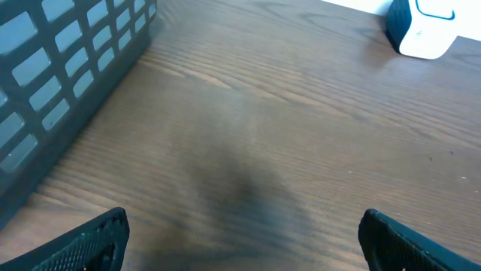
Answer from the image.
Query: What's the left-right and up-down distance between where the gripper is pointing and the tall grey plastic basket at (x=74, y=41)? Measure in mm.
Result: Left: 119 mm / up: 57 mm
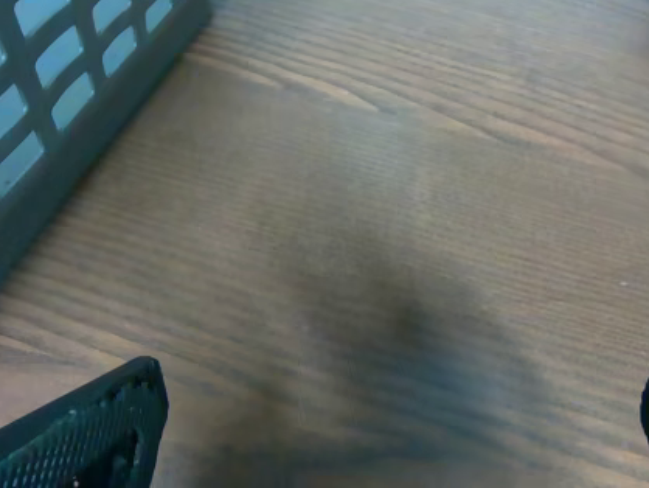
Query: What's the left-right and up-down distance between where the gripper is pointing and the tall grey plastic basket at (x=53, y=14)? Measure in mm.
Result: Left: 119 mm / up: 57 mm
